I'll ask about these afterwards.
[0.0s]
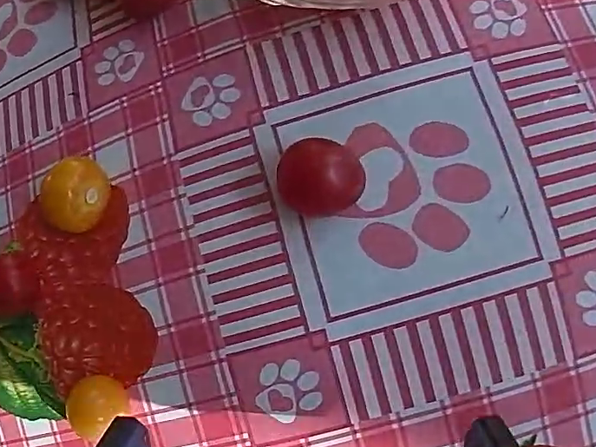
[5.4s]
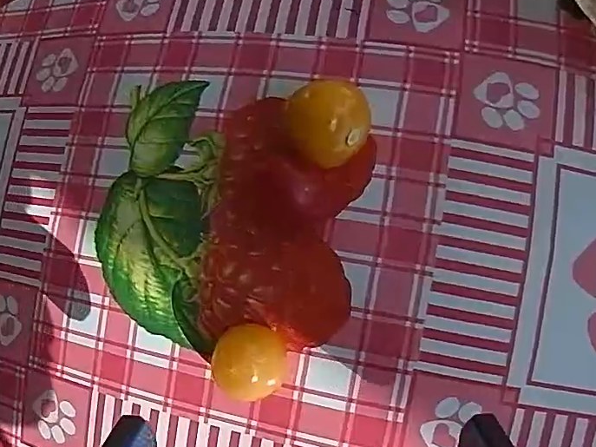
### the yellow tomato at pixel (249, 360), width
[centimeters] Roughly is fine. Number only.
2

